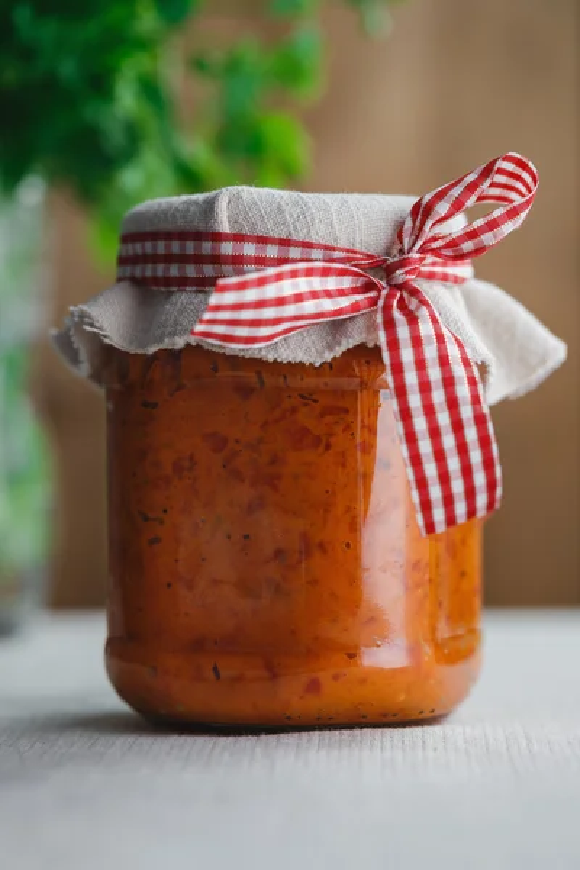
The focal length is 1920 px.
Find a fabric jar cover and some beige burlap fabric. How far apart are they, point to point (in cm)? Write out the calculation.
Fabric jar cover: at (345, 306), depth ≈ 39.7 cm
Beige burlap fabric: at (315, 222), depth ≈ 40.3 cm
Offset in the image plane ≈ 1.9 cm
Depth offset = 40.3 - 39.7 = 0.6 cm
Total distance = √(offset in the image plane² + depth offset²) = √(1.9² + 0.6²) = 2.0 cm
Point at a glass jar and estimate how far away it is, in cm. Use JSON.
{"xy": [277, 550], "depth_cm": 40.2}
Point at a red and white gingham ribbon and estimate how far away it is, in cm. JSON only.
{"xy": [403, 316], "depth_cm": 40.0}
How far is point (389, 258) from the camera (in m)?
0.407
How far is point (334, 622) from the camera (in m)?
0.403
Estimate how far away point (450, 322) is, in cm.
41.0
